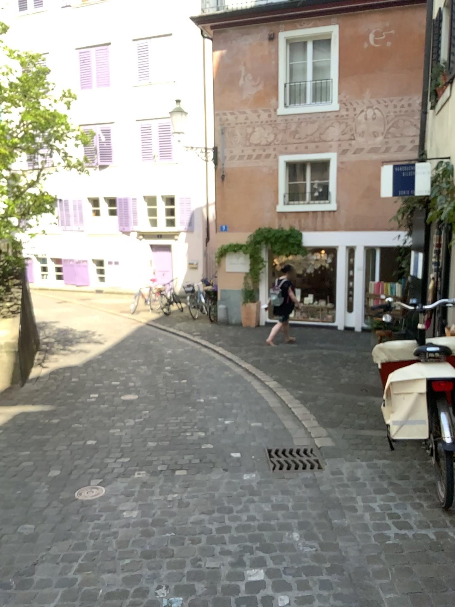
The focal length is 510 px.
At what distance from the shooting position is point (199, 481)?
3398 millimetres

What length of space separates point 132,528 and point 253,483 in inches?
35.1

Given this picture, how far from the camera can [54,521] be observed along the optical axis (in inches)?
115

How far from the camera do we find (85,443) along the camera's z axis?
4.18m

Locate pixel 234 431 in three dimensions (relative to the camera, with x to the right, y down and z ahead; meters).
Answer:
(0.05, 1.13, 4.41)

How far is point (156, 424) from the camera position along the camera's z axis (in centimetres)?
462

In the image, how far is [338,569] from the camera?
236 centimetres

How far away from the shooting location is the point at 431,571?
232 centimetres

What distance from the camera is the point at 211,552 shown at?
2.54 m

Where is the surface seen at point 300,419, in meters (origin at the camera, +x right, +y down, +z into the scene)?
(0.67, 1.09, 4.71)

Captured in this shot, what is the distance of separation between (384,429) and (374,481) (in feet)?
3.32

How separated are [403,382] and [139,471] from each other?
1918 mm

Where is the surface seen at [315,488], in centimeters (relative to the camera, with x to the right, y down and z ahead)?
(55, 119, 325)

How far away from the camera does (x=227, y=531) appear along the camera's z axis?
2740mm

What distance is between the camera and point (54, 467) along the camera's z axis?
3711 millimetres
